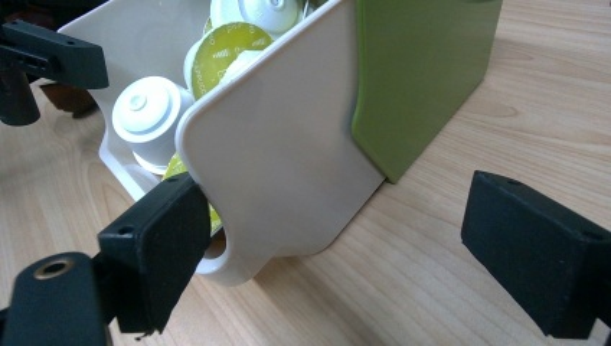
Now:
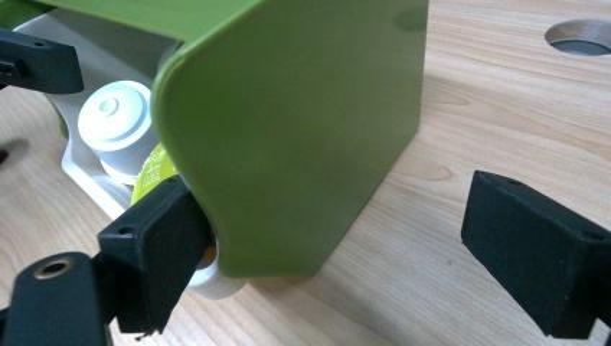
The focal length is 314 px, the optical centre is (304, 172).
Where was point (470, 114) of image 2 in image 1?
[534, 67]
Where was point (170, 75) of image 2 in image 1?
moved
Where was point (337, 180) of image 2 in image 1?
[428, 93]
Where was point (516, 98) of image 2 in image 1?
[581, 54]
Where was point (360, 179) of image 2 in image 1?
[441, 103]
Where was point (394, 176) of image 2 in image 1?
[462, 114]
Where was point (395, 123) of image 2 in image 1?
[472, 60]
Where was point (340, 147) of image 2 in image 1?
[436, 61]
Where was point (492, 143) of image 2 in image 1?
[556, 89]
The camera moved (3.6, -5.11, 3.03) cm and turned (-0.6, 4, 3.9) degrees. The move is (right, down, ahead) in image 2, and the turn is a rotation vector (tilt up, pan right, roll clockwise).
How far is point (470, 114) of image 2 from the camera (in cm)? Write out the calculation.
Same point in image 1: (534, 67)
Lens distortion: small
With the camera's turn undone = (534, 67) rotated by (0.6, -4, -3.9) degrees = (495, 54)
Disparity in y = 54 - 114 = -60 px
Pixels from centre = 54 - 172 = -118 px
Depth = (focal length × move down - pixels from centre × move ahead) / disparity = (314 × (-5.11) - (-118) × 3.03) / (-60) = (-1604.54 - (-357.54)) / (-60) = -1247 / (-60) = 20.8 cm
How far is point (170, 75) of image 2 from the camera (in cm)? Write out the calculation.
Same point in image 1: it moved, so can't triangulate
Estimated depth ≈ 6.2 cm
